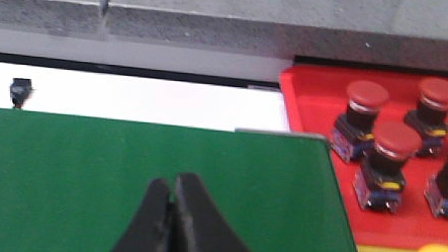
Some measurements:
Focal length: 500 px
If something struck the red button at [366, 93] on its right as seen in the photo, would the red button at [366, 93] move toward the edge or the middle of the frame?

The middle.

If someone blew on the red button at [366, 93] from the side facing away from the middle of the photo, which way would it drift in the image, right or left?

Left.

